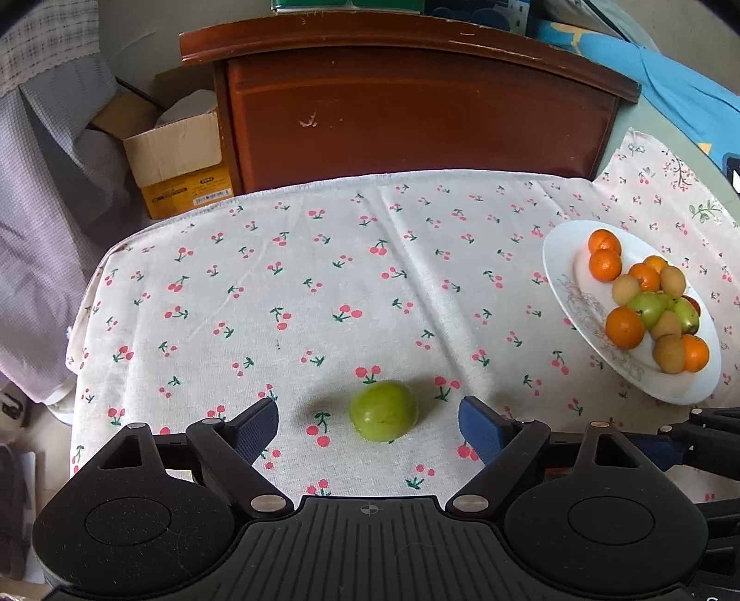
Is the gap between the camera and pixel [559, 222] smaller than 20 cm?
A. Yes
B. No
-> B.
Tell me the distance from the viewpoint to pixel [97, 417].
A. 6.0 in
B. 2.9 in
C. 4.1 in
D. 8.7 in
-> A.
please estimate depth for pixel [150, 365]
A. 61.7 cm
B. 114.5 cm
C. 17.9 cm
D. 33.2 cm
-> C.
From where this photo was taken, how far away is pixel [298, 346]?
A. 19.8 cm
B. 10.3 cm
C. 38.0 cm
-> A.
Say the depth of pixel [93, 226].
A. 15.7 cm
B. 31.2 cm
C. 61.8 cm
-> B.
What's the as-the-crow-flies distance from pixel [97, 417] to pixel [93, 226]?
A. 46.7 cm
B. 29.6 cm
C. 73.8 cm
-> B.
